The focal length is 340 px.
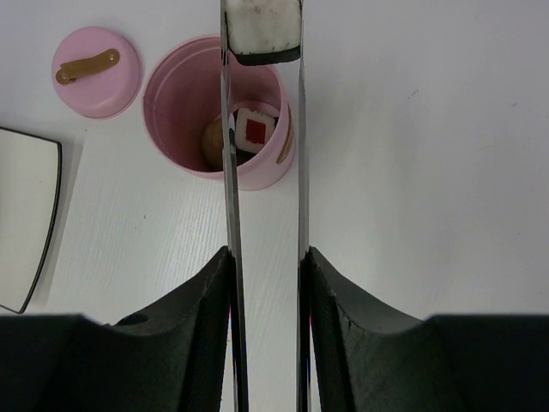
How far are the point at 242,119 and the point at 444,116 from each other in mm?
227

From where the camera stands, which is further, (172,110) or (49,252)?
(49,252)

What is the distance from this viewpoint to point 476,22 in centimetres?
36.5

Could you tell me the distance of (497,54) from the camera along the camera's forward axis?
36.2 centimetres

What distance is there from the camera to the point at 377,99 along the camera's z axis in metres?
0.38

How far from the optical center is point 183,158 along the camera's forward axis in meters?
0.30

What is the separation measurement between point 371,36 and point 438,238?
0.24 m

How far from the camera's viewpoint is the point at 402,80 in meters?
0.37

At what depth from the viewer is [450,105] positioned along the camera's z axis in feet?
1.20

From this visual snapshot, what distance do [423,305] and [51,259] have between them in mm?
449

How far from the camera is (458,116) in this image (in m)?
0.37

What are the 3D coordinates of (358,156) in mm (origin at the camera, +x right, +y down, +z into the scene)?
(96, -57, 378)

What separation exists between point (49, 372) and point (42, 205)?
46.3cm

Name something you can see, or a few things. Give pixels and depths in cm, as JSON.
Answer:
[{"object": "red-centred roll", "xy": [255, 129], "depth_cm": 31.3}, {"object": "black-and-white roll", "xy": [262, 26], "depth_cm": 17.6}, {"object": "lunch box", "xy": [159, 103], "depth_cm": 26.3}, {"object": "brown ball", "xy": [213, 142], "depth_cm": 37.1}]

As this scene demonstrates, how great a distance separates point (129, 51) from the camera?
0.40m

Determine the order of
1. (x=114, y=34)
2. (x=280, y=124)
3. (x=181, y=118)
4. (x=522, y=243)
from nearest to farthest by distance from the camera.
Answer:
1. (x=280, y=124)
2. (x=181, y=118)
3. (x=522, y=243)
4. (x=114, y=34)

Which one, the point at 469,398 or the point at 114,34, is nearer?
the point at 469,398

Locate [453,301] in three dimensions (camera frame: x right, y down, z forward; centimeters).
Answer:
(19.8, 10.4, 36.4)
